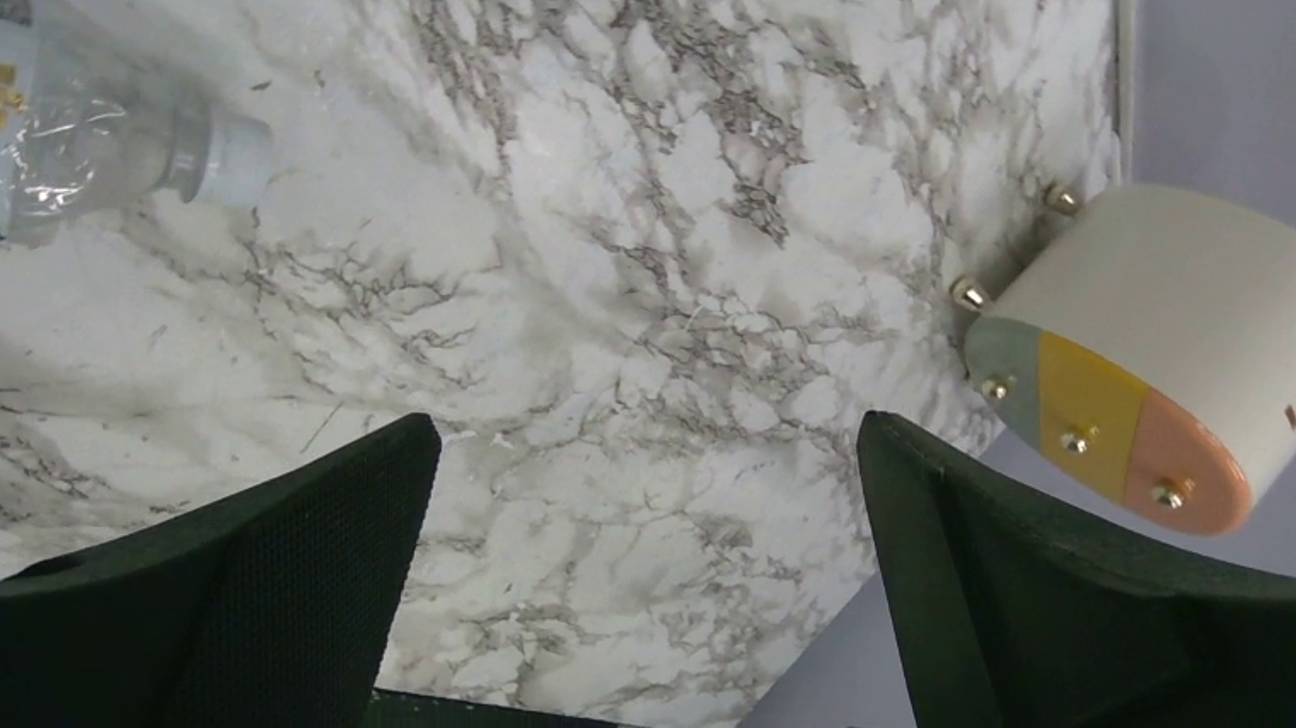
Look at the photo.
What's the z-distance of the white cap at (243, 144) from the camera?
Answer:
22.7 cm.
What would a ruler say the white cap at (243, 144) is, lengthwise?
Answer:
2.8 cm.
